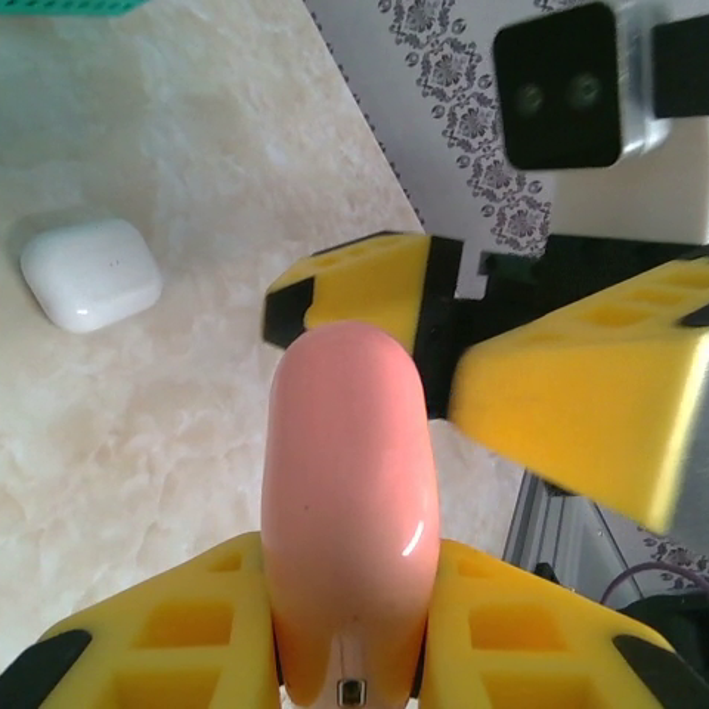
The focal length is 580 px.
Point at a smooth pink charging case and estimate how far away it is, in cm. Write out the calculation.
Location: (349, 489)
Edge pixels: (262, 514), (439, 514)
Span in the image = 439 − 262 = 177 px
Actual span ≈ 2.1 cm
Depth = focal length × actual span / span in the image = 580 × 2.1 / 177 = 6.9 cm
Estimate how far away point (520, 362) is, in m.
0.094
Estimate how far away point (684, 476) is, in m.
0.094
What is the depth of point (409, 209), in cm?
58.3
